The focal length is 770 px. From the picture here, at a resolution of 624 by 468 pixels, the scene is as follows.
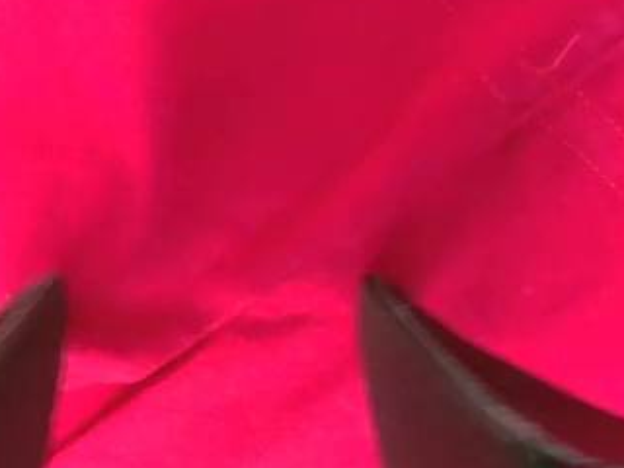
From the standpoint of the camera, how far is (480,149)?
13.6 cm

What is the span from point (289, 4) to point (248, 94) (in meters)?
0.018

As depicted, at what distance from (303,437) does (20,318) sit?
7.5cm

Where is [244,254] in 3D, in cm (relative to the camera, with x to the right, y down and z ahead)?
(-1.3, 0.4, 14.9)

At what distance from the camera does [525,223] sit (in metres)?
0.142

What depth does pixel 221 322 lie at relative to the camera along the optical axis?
0.157m

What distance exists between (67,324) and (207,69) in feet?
0.213

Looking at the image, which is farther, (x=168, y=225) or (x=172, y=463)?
(x=172, y=463)

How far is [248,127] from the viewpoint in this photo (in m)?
0.139

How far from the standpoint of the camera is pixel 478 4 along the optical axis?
12.7 cm

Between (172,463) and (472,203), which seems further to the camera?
(172,463)

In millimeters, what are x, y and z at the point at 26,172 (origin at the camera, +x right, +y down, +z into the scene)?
(-60, -13, 155)

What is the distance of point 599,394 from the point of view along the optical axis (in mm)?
151

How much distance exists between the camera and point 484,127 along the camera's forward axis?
13.4 cm

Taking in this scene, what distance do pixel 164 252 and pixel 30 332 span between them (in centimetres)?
3.8

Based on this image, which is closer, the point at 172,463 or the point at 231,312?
the point at 231,312

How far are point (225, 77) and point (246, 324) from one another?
51 millimetres

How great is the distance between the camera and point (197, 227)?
147 mm

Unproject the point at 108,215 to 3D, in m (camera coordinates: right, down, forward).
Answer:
(-0.041, -0.004, 0.151)

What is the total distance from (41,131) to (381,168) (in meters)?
0.070

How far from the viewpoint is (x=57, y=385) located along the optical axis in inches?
5.46
